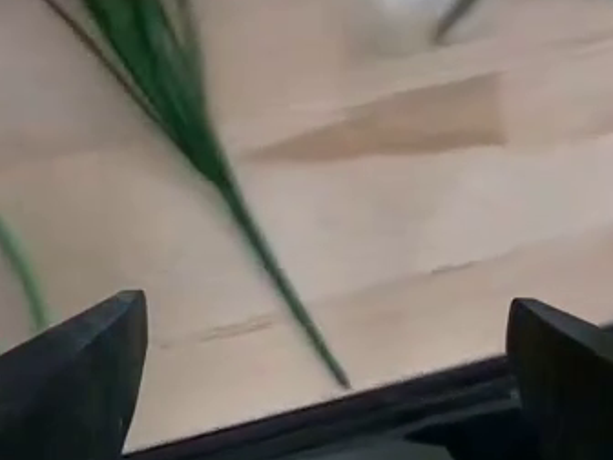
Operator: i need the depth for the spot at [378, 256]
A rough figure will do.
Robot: 11 inches.
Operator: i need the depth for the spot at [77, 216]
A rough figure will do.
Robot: 10 inches.
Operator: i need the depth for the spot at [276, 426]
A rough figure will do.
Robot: 12 inches.
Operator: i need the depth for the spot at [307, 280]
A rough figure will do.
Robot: 11 inches.
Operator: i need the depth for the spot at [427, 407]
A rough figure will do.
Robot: 12 inches.
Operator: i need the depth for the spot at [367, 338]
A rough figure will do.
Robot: 11 inches.
